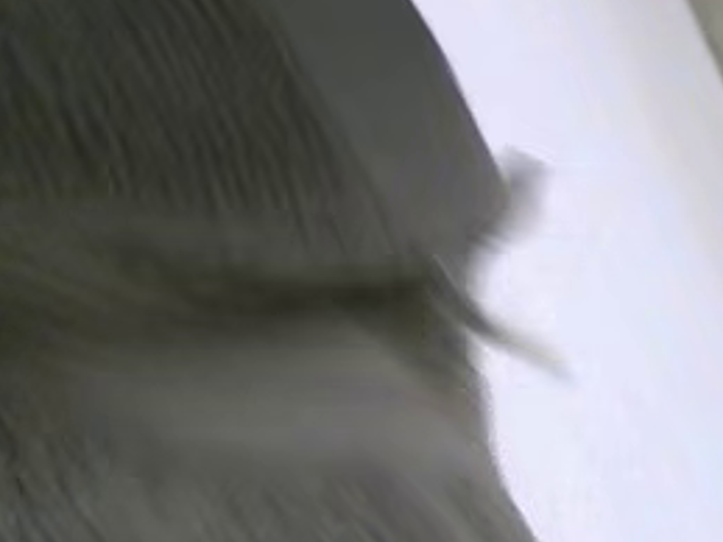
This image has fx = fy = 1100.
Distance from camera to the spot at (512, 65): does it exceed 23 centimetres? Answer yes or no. Yes
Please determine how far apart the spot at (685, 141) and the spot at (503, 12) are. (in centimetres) 15.0 centimetres
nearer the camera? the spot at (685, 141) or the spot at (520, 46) The spot at (520, 46)
